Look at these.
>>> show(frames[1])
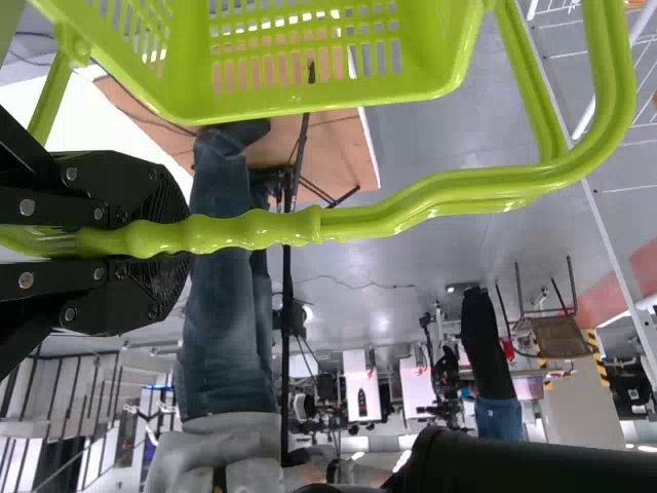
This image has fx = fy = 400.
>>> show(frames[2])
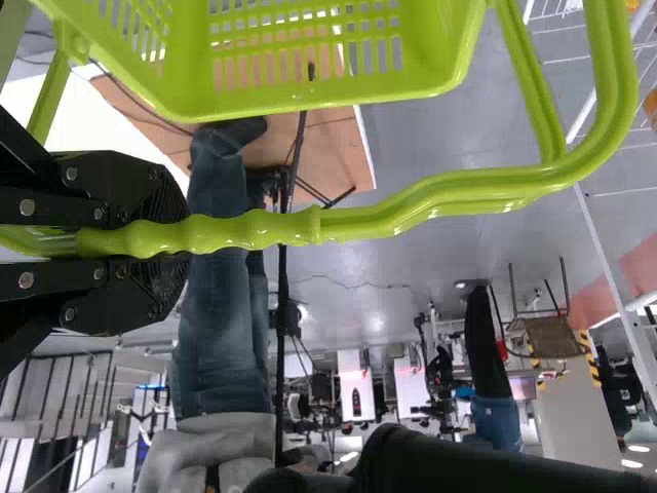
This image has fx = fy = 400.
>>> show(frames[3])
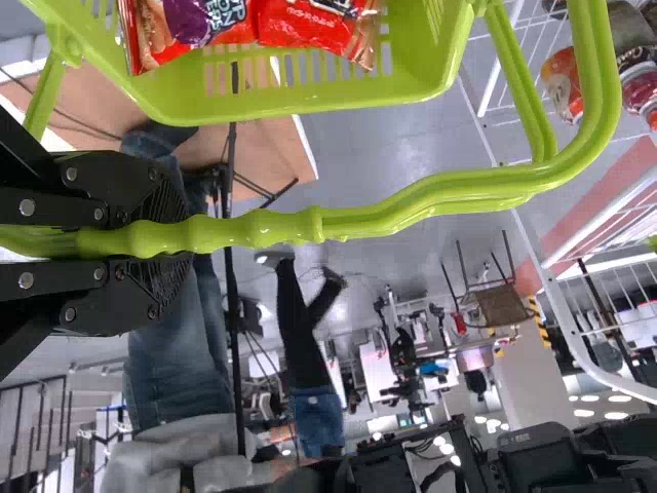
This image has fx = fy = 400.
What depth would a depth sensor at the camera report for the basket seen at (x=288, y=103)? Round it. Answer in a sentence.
The range from the camera to the basket seen at (x=288, y=103) is 0.35 meters.
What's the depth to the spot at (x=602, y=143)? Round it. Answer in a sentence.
The spot at (x=602, y=143) is at a depth of 0.16 meters.
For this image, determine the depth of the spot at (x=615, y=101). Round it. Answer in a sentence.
The picture puts the spot at (x=615, y=101) at a depth of 0.16 meters.
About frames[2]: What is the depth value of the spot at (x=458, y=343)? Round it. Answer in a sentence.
The spot at (x=458, y=343) has a depth from the camera of 4.86 meters.
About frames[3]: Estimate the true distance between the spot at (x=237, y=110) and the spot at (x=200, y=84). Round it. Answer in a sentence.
From the spot at (x=237, y=110) to the spot at (x=200, y=84) it is 0.04 meters.
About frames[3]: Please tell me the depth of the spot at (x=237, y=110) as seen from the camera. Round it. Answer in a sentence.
The distance between the lens and the spot at (x=237, y=110) is 0.35 meters.
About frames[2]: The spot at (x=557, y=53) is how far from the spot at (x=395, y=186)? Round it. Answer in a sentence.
The distance of the spot at (x=395, y=186) from the spot at (x=557, y=53) is about 0.91 meters.
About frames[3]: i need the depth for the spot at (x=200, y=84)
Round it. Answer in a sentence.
From the lens, the spot at (x=200, y=84) is about 0.35 meters away.
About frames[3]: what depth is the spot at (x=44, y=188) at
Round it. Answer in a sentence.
The range from the camera to the spot at (x=44, y=188) is 0.13 meters.
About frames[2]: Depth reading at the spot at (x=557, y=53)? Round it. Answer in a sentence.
The spot at (x=557, y=53) appears at a camera distance of 1.32 meters.
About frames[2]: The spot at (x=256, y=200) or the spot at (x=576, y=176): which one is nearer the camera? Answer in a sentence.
Of the spot at (x=256, y=200) and the spot at (x=576, y=176), the shallower in depth is the spot at (x=576, y=176).
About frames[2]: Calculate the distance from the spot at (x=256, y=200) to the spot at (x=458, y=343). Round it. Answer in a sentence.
Taking depth into account, the spot at (x=256, y=200) and the spot at (x=458, y=343) are 4.05 meters apart.
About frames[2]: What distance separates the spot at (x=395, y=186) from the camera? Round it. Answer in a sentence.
The spot at (x=395, y=186) appears at a camera distance of 2.06 meters.
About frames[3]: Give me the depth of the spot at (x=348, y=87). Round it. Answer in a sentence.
The spot at (x=348, y=87) has a depth from the camera of 0.34 meters.
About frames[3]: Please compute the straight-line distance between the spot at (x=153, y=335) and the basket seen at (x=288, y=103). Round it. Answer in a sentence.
In the real scene, the spot at (x=153, y=335) and the basket seen at (x=288, y=103) are separated by 0.87 meters, point to point.
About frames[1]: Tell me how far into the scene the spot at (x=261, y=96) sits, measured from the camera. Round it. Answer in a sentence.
The estimated depth of the spot at (x=261, y=96) from the camera is 0.35 meters.
